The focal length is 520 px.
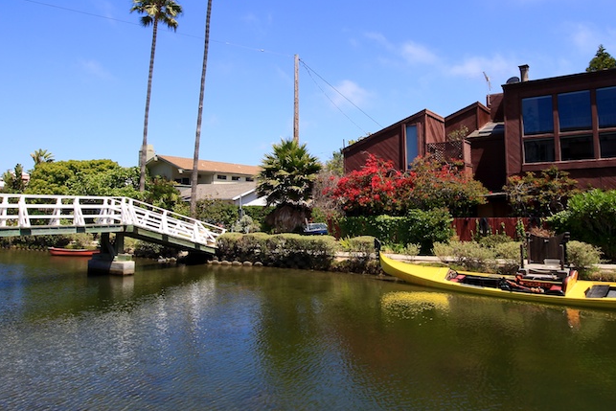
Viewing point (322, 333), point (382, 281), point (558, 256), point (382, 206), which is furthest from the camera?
point (382, 206)

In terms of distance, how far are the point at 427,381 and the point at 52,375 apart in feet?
24.8

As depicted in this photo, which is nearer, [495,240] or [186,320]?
[186,320]

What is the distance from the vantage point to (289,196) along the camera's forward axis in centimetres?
3042

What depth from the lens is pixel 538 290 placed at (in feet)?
54.8

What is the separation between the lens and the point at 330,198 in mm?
34981

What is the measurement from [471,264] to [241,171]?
1884 inches

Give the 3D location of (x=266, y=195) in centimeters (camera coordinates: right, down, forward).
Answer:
(-244, -63, 3178)

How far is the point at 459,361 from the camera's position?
11367mm

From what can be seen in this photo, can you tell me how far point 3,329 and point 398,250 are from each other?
56.5 feet

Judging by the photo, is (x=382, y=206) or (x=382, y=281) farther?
(x=382, y=206)

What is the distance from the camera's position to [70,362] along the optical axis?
12.0 m

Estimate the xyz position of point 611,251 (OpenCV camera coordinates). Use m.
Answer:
(12.43, 1.87, 20.65)

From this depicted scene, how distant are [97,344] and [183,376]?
3756mm

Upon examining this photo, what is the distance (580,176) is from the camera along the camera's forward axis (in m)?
24.7

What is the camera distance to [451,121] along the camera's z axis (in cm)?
3276

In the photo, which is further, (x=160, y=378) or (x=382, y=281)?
(x=382, y=281)

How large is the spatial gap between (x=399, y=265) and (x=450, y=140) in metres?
11.8

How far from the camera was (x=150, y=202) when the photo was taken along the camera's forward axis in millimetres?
42350

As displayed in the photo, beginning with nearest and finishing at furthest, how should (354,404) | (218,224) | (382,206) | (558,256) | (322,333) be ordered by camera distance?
(354,404)
(322,333)
(558,256)
(382,206)
(218,224)

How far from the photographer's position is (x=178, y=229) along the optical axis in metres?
29.7

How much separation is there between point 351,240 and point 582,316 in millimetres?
12313

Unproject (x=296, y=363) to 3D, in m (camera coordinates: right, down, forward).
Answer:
(-0.22, 3.42, 11.67)
